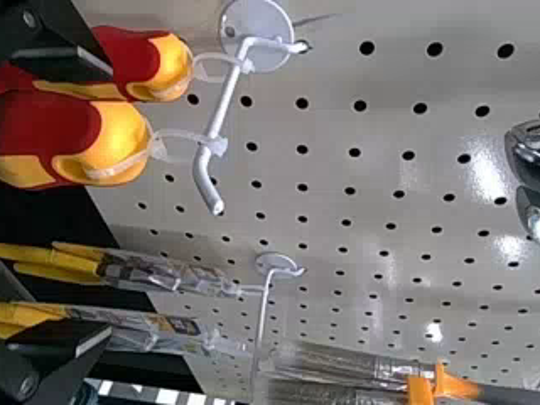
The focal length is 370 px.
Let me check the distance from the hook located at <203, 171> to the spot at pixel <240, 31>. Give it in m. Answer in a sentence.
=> The hook located at <203, 171> and the spot at pixel <240, 31> are 0.090 metres apart.
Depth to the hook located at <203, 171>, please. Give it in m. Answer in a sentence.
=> Measured from the camera, the hook located at <203, 171> is 0.103 metres away.
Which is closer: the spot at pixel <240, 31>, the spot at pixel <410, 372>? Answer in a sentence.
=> For the spot at pixel <240, 31> versus the spot at pixel <410, 372>, closer to the camera is the spot at pixel <240, 31>.
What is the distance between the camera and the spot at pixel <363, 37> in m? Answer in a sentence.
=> The camera sees the spot at pixel <363, 37> at a depth of 0.158 metres.
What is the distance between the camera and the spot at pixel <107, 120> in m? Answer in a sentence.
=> Along the camera's viewing axis, the spot at pixel <107, 120> is 0.107 metres out.
